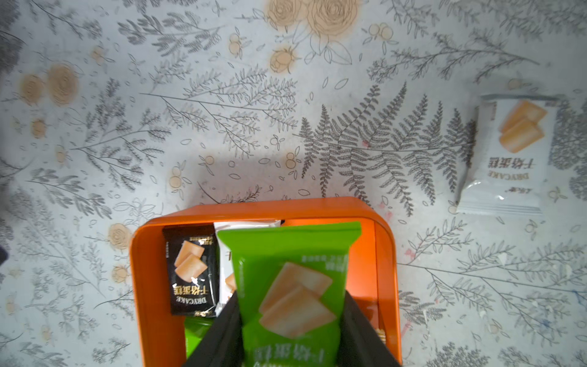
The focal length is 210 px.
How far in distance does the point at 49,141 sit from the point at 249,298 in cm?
30.2

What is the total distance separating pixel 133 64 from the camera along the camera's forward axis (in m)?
0.20

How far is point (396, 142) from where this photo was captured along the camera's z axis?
0.559 ft

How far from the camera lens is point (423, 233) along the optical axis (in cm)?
17.3

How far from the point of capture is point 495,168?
14.9cm

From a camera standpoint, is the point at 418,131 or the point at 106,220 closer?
the point at 418,131

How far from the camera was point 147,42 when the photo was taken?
197mm

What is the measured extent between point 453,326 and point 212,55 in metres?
0.31

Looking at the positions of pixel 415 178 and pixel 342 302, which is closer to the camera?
pixel 342 302

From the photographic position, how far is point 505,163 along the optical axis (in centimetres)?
14.8

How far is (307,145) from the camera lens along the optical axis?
182mm

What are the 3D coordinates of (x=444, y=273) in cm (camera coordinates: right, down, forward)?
(12.9, 7.1, 17.3)

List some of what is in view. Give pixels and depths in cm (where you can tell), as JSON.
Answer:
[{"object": "white cookie packet", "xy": [508, 152], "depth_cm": 14.6}, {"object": "green cookie packet", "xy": [291, 280]}]

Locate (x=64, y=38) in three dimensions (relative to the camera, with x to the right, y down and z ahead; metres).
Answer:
(-0.231, -0.138, 0.210)

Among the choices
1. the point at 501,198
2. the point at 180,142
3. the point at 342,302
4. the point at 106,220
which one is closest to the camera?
the point at 342,302

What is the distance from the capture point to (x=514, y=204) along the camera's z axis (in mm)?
154

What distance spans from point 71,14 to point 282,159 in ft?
0.84
